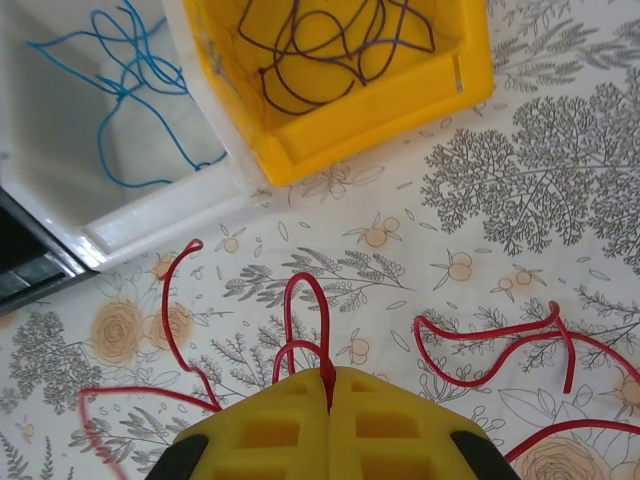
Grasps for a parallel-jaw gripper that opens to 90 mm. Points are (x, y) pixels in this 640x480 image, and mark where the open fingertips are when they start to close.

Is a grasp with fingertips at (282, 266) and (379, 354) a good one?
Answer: Yes

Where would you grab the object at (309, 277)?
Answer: [[304, 323], [337, 271]]

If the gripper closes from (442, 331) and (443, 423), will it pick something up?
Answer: Yes

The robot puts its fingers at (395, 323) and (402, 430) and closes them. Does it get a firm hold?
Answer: No

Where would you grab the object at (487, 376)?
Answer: [[444, 322], [450, 433]]

